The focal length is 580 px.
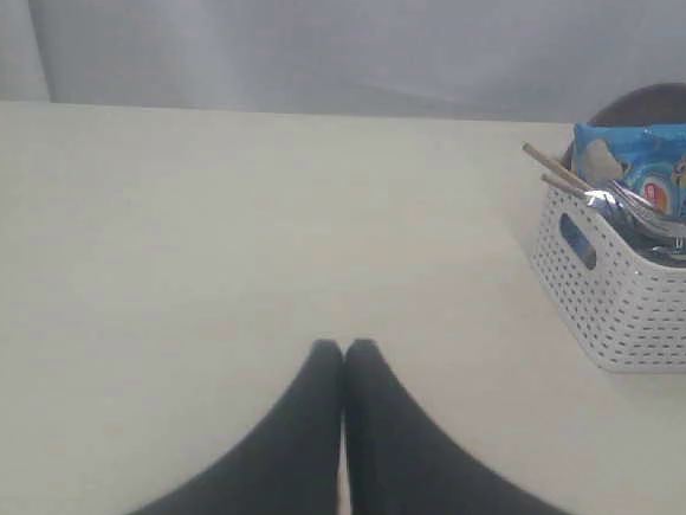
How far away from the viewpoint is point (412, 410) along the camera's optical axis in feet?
0.292

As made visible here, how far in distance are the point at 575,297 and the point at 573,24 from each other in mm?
520

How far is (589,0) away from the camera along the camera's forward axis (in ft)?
2.450

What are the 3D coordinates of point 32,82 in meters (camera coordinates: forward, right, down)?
(0.734, -0.389, -0.220)

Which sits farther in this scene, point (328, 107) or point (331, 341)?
point (328, 107)

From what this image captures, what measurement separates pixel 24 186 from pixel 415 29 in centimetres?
50.6

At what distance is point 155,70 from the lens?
0.735 meters

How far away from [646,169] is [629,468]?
186mm

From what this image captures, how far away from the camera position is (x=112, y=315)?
0.372 meters

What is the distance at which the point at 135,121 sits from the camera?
59.2 cm

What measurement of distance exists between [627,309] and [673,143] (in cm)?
12.3

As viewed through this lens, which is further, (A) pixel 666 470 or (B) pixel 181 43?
(B) pixel 181 43

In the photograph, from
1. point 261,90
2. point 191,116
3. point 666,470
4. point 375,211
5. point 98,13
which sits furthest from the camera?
point 261,90

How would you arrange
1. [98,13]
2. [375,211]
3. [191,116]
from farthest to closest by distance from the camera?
[98,13]
[191,116]
[375,211]

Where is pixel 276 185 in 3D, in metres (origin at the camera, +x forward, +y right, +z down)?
(0.522, -0.060, -0.065)

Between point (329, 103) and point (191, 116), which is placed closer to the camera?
point (191, 116)

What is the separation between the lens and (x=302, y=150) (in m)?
0.579

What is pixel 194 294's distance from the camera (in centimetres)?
39.6

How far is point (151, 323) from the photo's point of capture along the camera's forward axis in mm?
370

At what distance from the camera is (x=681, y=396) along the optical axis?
1.203 feet

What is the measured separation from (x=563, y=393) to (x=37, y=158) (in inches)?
18.20

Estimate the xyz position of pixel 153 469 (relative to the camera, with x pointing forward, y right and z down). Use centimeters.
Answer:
(29.2, -9.3, 10.3)

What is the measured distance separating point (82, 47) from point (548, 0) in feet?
1.928
